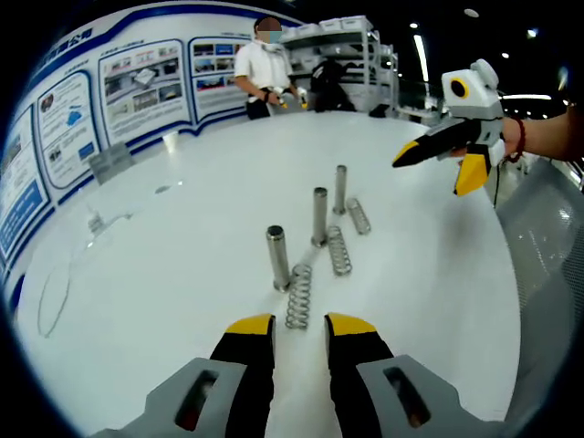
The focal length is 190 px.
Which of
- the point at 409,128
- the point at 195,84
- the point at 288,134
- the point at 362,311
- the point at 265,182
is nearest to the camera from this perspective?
the point at 362,311

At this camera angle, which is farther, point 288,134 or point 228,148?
point 288,134

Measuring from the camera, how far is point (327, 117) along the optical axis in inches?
40.69

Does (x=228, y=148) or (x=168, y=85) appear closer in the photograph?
(x=228, y=148)

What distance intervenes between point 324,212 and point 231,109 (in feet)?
8.25

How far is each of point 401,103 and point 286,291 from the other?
5.65m

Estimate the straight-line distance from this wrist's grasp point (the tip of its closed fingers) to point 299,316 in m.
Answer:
0.02

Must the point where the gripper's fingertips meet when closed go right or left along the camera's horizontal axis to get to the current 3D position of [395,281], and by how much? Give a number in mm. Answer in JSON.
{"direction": "right", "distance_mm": 82}

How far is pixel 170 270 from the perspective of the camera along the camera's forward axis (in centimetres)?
16.7

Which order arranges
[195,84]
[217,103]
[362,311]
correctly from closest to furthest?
[362,311] → [195,84] → [217,103]

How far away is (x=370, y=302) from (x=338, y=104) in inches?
95.75

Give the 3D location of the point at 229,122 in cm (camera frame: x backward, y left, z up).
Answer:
(-211.8, 85.3, 128.2)

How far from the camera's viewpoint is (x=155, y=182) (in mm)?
379

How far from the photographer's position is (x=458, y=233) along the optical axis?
0.605 feet

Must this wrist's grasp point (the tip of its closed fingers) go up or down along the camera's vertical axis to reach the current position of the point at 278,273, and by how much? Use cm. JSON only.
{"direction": "up", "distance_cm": 2.3}

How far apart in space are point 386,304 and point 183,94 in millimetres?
2344

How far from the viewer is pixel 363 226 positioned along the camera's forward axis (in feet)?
0.65

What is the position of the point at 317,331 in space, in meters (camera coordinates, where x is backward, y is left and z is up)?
(-0.120, -0.014, -0.075)

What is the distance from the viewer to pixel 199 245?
0.20 meters

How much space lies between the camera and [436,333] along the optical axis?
10.1 centimetres

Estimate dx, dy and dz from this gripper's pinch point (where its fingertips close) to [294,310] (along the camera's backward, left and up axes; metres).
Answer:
(-0.018, 0.005, -0.006)

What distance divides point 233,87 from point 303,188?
2.45 meters

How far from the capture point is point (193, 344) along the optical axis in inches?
4.28

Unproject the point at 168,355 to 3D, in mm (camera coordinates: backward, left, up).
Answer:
(-97, 98, -101)

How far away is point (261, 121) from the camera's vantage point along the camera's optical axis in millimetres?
1006

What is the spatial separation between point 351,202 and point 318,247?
0.08 m

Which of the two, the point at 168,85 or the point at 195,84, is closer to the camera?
the point at 168,85
